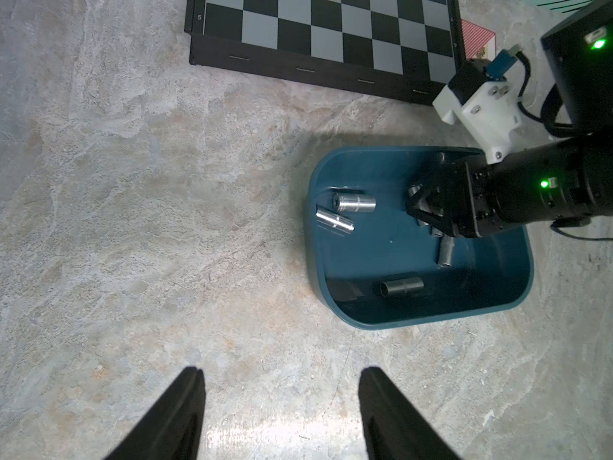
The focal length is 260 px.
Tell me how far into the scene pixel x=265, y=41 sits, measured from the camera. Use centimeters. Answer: 28.8 cm or so.
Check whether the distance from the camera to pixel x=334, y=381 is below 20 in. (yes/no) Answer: Yes.
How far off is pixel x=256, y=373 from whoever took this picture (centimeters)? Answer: 25.5 cm, roughly.
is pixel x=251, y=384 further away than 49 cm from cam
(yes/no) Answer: No.
